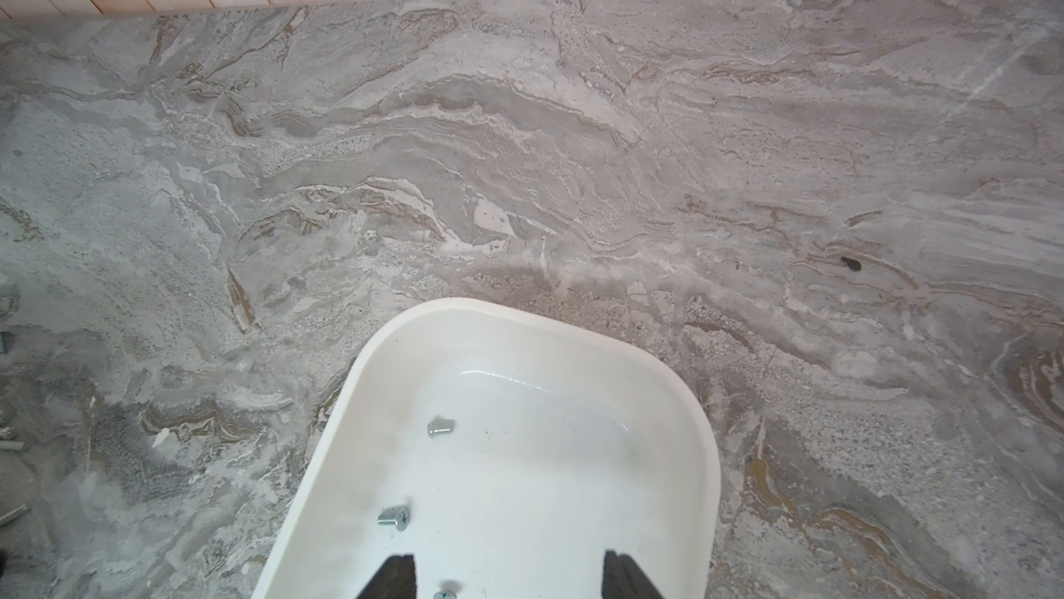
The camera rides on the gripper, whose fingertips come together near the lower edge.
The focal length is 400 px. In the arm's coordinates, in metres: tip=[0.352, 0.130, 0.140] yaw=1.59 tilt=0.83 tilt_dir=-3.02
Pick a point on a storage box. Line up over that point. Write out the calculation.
Storage box: at (697, 442)
Going straight down, the gripper lands at: (541, 539)
Error right in the picture ~ 0.070 m
Error up in the picture ~ 0.039 m
Picture right, in the arm's axes = (cos(yaw), sin(yaw)) = (cos(1.59), sin(1.59)) = (-0.019, 1.000)
Picture up, in the arm's axes = (-sin(yaw), cos(yaw)) = (-1.000, -0.019)
Move = error right * picture right + error up * picture up = 0.070 * (-0.019, 1.000) + 0.039 * (-1.000, -0.019) = (-0.040, 0.069) m
Target = tip + move = (0.352, 0.130) + (-0.040, 0.069) = (0.312, 0.199) m
Length of the move = sqrt((-0.040)**2 + 0.069**2) = 0.080 m
Lined up before moving (within 0.02 m)? 0.080 >= 0.02, so no
